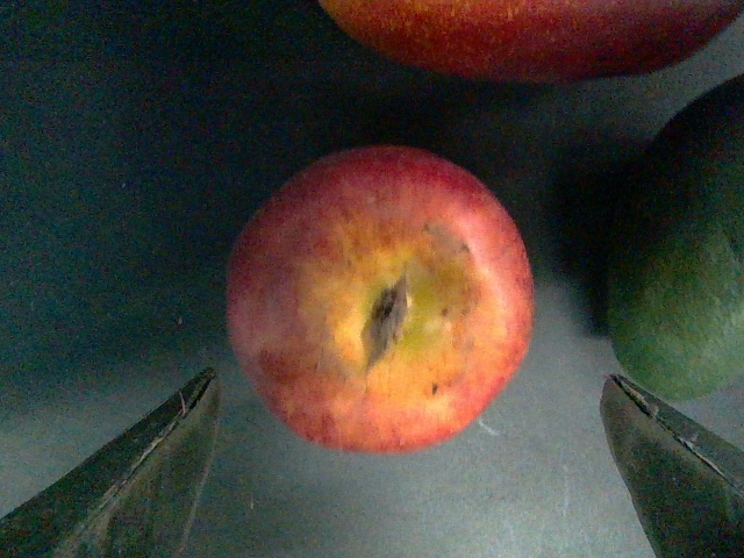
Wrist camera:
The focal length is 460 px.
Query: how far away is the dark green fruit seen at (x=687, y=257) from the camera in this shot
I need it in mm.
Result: ~103 millimetres
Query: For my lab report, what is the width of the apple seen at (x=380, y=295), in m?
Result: ~0.061 metres
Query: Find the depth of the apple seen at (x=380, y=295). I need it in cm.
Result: ~8.2 centimetres
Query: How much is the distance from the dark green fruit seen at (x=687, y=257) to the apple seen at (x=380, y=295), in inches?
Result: ~2.9 inches
